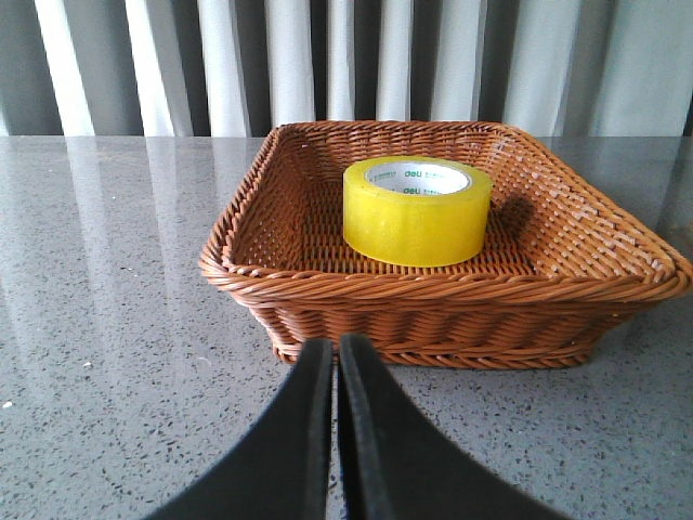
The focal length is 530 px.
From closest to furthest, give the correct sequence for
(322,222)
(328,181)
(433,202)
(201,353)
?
(201,353) < (433,202) < (322,222) < (328,181)

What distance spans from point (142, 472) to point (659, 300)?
0.797ft

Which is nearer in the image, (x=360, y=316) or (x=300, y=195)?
(x=360, y=316)

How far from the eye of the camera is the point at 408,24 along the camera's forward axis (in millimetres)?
707

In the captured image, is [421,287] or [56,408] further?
[56,408]

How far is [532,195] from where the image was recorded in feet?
1.390

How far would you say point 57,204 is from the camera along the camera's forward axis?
0.521 meters

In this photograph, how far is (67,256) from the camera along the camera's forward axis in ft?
1.381

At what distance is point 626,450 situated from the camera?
0.245 meters

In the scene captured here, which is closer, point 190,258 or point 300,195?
point 190,258

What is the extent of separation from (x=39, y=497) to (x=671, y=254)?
0.315 meters

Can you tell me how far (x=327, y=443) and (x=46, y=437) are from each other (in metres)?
0.225

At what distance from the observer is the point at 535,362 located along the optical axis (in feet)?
0.959

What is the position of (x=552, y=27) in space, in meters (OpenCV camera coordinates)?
(0.269, -0.272, 0.699)

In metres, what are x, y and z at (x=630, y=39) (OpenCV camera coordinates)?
(0.384, -0.266, 0.724)

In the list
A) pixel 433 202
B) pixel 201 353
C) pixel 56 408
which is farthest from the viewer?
pixel 433 202

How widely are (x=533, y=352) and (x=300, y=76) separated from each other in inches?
21.75

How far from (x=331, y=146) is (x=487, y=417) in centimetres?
33.9

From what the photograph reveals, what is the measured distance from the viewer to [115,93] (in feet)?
2.481

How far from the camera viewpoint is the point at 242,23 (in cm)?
71.2

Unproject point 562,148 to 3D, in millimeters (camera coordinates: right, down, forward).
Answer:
(286, -116, 710)

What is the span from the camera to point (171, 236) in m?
0.454

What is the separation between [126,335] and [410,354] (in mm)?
173
